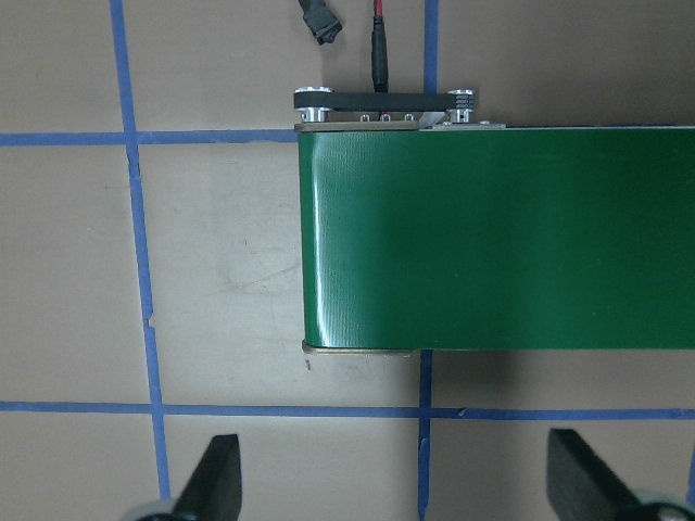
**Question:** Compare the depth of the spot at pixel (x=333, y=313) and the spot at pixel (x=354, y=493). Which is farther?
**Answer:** spot at pixel (x=354, y=493)

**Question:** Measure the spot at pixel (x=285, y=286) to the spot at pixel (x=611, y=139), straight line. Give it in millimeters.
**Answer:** 264

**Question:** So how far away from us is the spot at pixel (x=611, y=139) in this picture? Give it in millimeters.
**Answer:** 322

